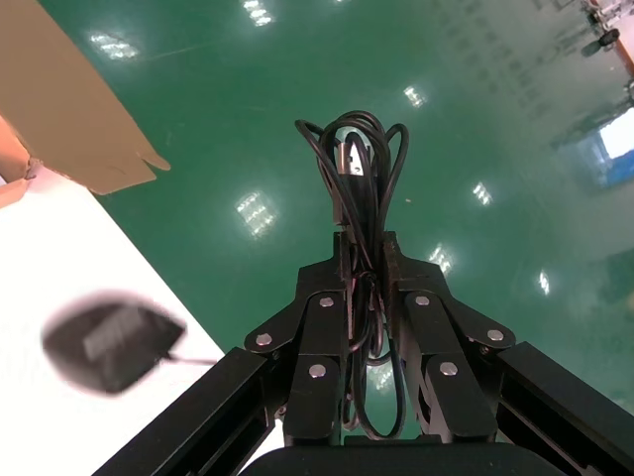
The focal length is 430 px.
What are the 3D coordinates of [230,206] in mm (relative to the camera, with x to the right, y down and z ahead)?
(-114, -41, 581)

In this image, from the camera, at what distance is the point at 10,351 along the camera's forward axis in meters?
0.378

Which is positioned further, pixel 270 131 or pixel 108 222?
pixel 270 131

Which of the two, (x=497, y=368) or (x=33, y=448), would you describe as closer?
(x=497, y=368)

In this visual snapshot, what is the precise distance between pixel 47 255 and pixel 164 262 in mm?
114

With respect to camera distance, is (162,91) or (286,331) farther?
(162,91)

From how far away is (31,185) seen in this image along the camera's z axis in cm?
43.4

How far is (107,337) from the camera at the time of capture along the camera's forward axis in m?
0.427

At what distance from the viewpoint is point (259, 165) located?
0.641 metres

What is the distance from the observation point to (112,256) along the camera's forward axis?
0.458 metres

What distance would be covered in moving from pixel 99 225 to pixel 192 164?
150mm

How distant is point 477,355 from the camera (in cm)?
9.8

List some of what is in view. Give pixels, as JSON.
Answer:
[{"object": "coiled cord", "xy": [353, 158]}]

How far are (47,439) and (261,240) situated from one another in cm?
31.8

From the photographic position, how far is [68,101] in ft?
1.577

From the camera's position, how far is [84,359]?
0.408 m

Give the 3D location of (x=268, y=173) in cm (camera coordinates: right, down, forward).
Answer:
(-7.0, -9.6, 64.8)

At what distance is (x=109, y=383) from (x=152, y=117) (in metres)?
0.321
